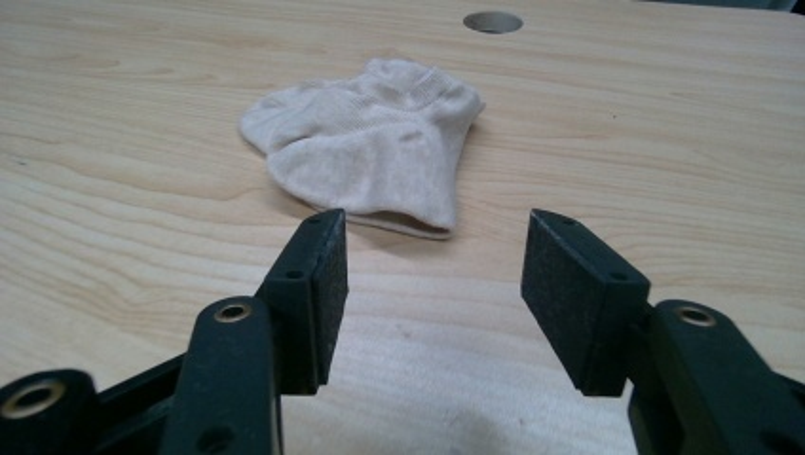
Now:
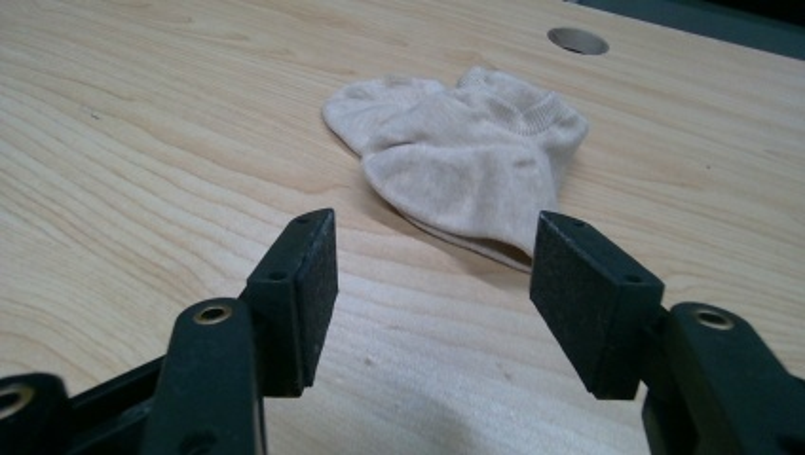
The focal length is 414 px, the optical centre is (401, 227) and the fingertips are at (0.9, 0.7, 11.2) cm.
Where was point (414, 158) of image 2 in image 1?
[310, 149]
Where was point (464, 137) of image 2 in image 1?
[355, 123]
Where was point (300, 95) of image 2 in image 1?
[220, 114]
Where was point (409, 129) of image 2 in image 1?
[303, 124]
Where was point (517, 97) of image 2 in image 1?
[410, 79]
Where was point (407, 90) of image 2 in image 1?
[318, 93]
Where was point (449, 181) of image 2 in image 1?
[344, 165]
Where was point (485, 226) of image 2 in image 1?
[377, 200]
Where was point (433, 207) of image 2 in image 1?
[333, 192]
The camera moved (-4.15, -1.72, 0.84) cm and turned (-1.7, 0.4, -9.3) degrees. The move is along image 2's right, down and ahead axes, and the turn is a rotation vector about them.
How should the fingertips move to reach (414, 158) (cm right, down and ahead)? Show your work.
Match in image 1: (310, 149)
Lens distortion: small
Without the rotation = (310, 149) rotated by (1.7, -0.4, 9.3) degrees = (321, 122)
Parallax in x = 321 - 414 = -93 px
Pixels from centre = 321 - 401 = -80 px
Depth = (focal length * move right - pixels from centre * move ahead) / parallax = (414 * (-4.15) - (-80) * 0.84) / (-93) = (-1718.1 - (-67.2)) / (-93) = -1650.9 / (-93) = 17.8 cm
Right of the camera = (x - centre x) * depth / focal length = (414 - 401) * 17.8 / 414 = 0.6 cm
Down from the camera = (y - centre y) * depth / focal length = (158 - 227) * 17.8 / 414 = -3.0 cm
From the fingertips = (right, down, depth) - fingertips = (0.6, -3.0, 17.8) - (0.9, 0.7, 11.2) = (-0.3, -3.7, 6.6) cm
Between the fingers? no
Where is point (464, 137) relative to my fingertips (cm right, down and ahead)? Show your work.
Match in image 1: (355, 123)
Lens distortion: small
Without the rotation = (355, 123) rotated by (1.7, -0.4, 9.3) degrees = (370, 103)
Parallax in x = 370 - 464 = -94 px
Pixels from centre = 370 - 401 = -31 px
Depth = (focal length * move right - pixels from centre * move ahead) / parallax = (414 * (-4.15) - (-31) * 0.84) / (-94) = (-1718.1 - (-26.04)) / (-94) = -1692.06 / (-94) = 18.0 cm
Right of the camera = (x - centre x) * depth / focal length = (464 - 401) * 18.0 / 414 = 2.7 cm
Down from the camera = (y - centre y) * depth / focal length = (137 - 227) * 18.0 / 414 = -3.9 cm
From the fingertips = (right, down, depth) - fingertips = (2.7, -3.9, 18.0) - (0.9, 0.7, 11.2) = (1.8, -4.6, 6.8) cm
Between the fingers? no
